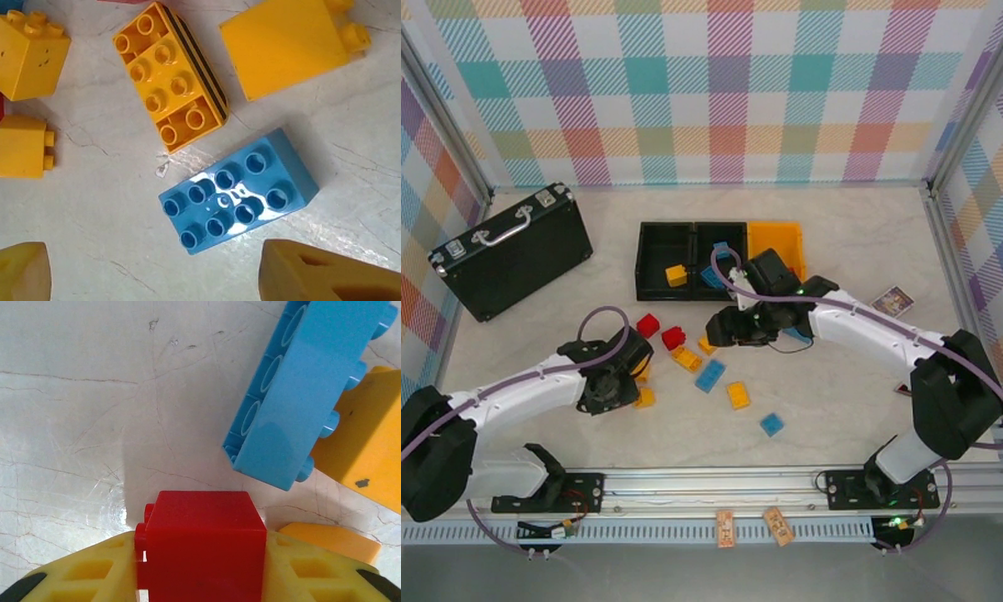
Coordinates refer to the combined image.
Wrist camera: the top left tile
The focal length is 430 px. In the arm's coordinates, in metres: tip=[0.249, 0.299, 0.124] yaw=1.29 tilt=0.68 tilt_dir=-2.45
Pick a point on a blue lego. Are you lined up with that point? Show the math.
Blue lego: at (239, 189)
Spot straight below the gripper: (284, 170)
Offset right in the image ≈ -0.019 m
Offset up in the image ≈ -0.012 m
Image right, in the arm's axes = (cos(yaw), sin(yaw)) = (cos(1.29), sin(1.29)) = (0.277, 0.961)
Image up, in the arm's axes = (-sin(yaw), cos(yaw)) = (-0.961, 0.277)
Move = offset right × image right + offset up × image up = -0.019 × (0.277, 0.961) + (-0.012) × (-0.961, 0.277) = (0.006, -0.022) m
Goal = tip + move = (0.249, 0.299) + (0.006, -0.022) = (0.255, 0.277) m
Distance to move = √(0.006² + (-0.022)²) = 0.023 m
Lined up (within 0.02 m)? 0.023 ≥ 0.02, so no
